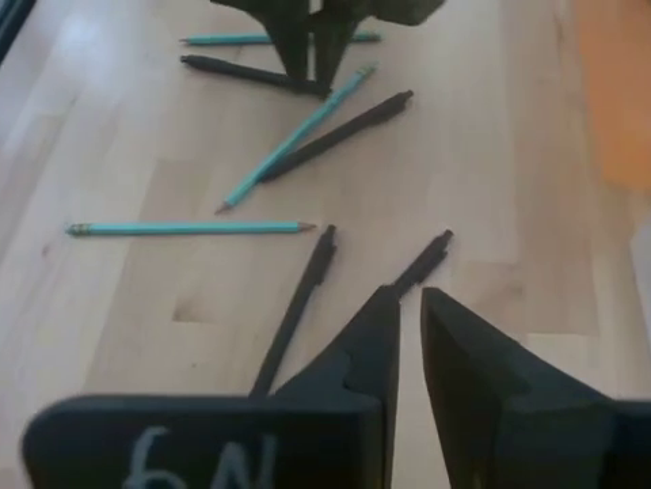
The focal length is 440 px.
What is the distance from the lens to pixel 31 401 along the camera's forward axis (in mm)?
294

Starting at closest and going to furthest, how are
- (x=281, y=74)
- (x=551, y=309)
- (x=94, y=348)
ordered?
(x=551, y=309), (x=94, y=348), (x=281, y=74)

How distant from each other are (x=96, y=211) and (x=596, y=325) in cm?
36.8

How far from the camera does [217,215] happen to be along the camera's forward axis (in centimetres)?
33.8

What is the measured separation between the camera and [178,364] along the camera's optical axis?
0.29 metres

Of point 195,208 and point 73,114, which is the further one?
point 73,114

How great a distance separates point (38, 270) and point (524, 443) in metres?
0.37

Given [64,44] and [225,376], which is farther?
[64,44]

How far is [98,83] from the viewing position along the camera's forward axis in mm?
414

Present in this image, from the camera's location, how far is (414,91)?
36.8 cm

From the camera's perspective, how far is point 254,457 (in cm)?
3.8

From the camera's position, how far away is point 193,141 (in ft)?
1.22

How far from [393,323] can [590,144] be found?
322 mm

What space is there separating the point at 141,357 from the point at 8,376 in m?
0.09

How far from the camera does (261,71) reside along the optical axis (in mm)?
387

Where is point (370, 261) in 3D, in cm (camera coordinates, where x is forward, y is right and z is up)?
(30.7, 3.2, -1.2)

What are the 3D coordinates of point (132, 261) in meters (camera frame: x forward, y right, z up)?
(0.329, -0.139, -0.012)

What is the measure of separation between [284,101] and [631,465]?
37.8 cm

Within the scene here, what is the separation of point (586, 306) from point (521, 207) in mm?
82

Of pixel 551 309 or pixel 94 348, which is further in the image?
pixel 94 348

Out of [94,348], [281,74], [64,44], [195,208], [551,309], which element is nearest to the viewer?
[551,309]

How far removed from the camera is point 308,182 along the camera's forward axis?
341 millimetres

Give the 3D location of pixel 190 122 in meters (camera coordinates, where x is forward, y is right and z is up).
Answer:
(0.381, -0.113, 0.103)
